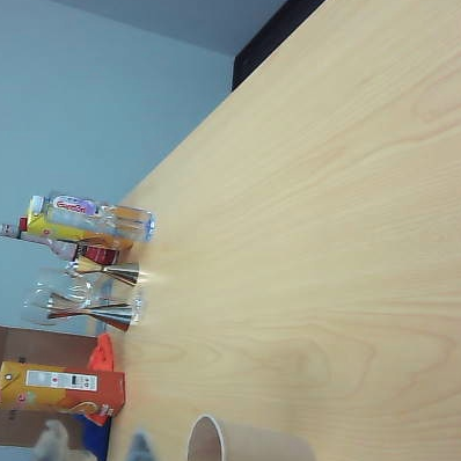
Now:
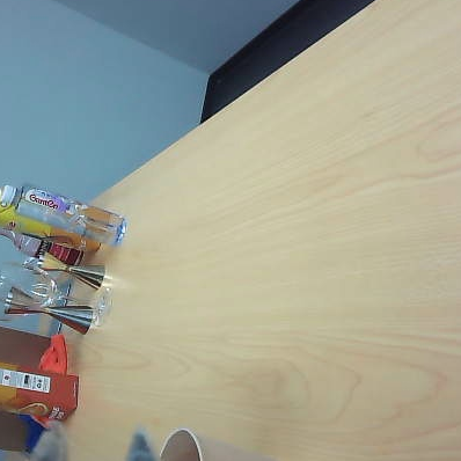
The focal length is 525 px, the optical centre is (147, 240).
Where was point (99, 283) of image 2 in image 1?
[134, 280]
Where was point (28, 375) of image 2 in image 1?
[75, 376]
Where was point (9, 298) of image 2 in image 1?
[50, 303]
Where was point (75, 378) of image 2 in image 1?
[122, 374]
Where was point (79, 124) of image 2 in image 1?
[109, 126]
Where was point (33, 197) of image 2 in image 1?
[60, 204]
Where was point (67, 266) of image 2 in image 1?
[102, 267]
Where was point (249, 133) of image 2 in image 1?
[257, 115]
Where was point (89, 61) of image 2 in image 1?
[113, 63]
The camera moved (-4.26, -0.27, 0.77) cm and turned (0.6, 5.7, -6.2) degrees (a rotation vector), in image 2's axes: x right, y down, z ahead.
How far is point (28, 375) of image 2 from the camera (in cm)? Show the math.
Same point in image 1: (75, 376)
Lens distortion: small
Corrected for the turn = (75, 376) rotated by (-0.6, -5.7, 6.2) degrees = (6, 373)
Disparity in x = 6 - 28 = -22 px
Pixels from centre = 6 - 147 = -141 px
Depth = (focal length * move right - pixels from centre * move ahead) / disparity = (525 * (-4.26) - (-141) * 0.77) / (-22) = (-2236.5 - (-108.57)) / (-22) = -2127.93 / (-22) = 96.7 cm
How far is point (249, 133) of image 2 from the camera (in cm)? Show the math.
Same point in image 1: (257, 115)
Lens distortion: small
Corrected for the turn = (257, 115) rotated by (-0.6, -5.7, 6.2) degrees = (216, 132)
Disparity in x = 216 - 249 = -33 px
Pixels from centre = 216 - 147 = 69 px
Depth = (focal length * move right - pixels from centre * move ahead) / disparity = (525 * (-4.26) - 69 * 0.77) / (-33) = (-2236.5 - 53.13) / (-33) = -2289.63 / (-33) = 69.4 cm
